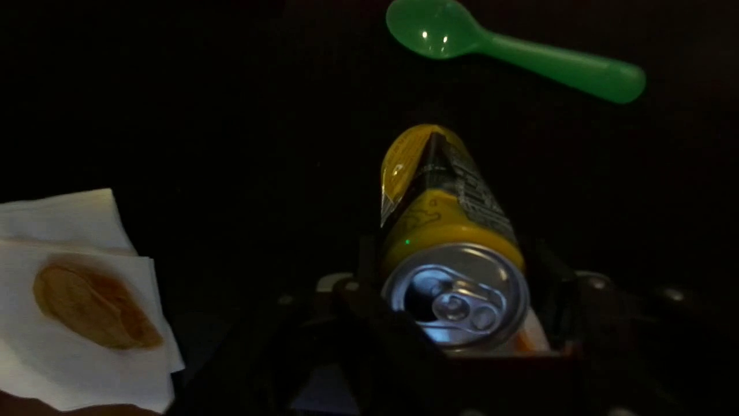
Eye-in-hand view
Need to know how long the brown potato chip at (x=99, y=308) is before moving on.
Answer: approximately 10.8 centimetres
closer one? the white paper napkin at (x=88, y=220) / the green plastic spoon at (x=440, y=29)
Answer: the green plastic spoon
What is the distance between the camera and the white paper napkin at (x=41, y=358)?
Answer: approximately 37.2 centimetres
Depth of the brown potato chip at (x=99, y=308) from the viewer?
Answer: approximately 33.6 centimetres
